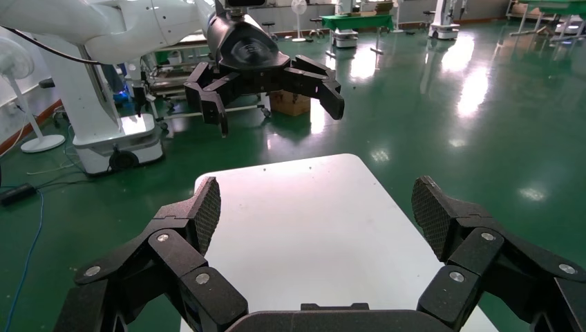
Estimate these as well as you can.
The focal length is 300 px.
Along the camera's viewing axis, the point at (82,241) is one hundred sixty-two centimetres out.
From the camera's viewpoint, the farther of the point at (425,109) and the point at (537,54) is the point at (537,54).
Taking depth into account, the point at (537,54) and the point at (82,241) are six hundred twenty-one centimetres apart.
